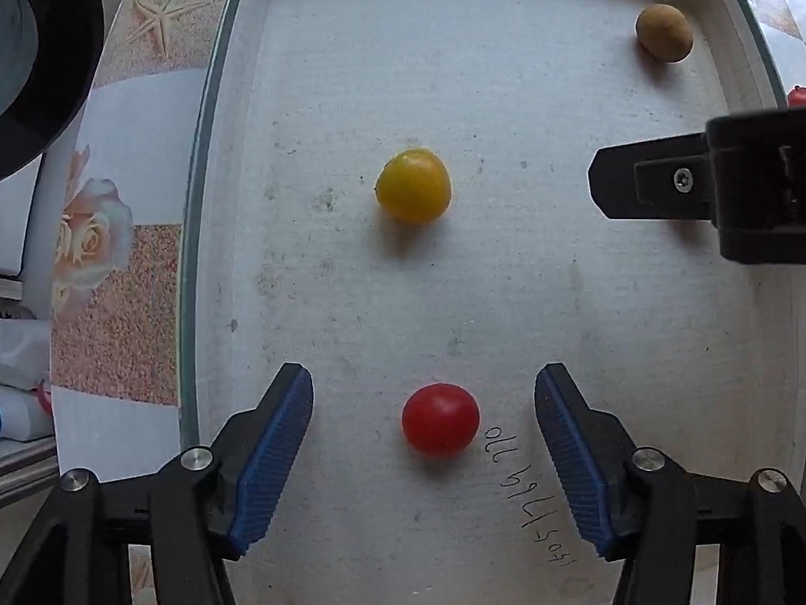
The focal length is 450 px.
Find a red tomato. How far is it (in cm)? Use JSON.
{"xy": [440, 416], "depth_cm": 11.6}
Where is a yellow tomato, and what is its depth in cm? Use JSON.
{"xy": [412, 188], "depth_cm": 12.5}
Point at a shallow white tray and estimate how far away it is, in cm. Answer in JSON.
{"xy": [464, 21], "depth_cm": 15.6}
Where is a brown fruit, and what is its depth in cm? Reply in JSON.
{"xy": [665, 34], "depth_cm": 14.3}
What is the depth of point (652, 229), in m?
0.147
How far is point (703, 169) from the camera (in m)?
0.081
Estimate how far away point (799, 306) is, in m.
0.125
